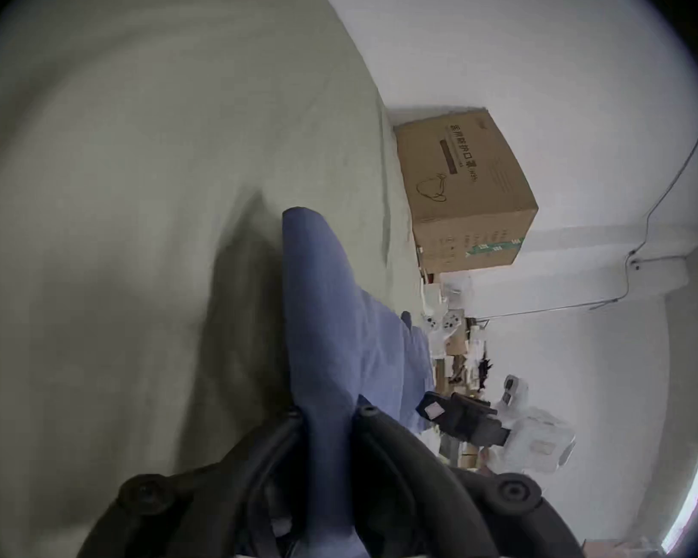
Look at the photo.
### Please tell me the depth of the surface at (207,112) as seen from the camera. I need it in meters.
0.078 m

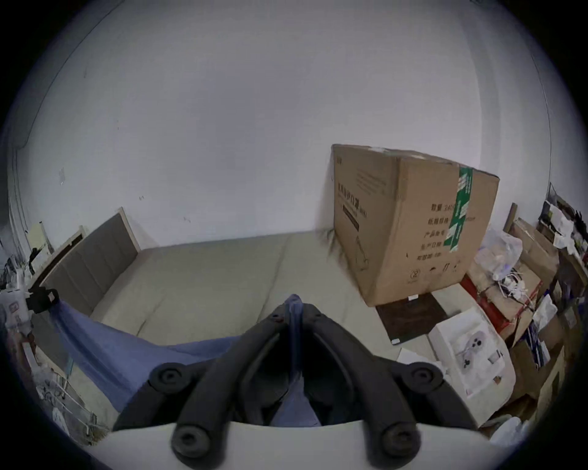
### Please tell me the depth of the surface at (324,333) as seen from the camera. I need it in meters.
0.073 m

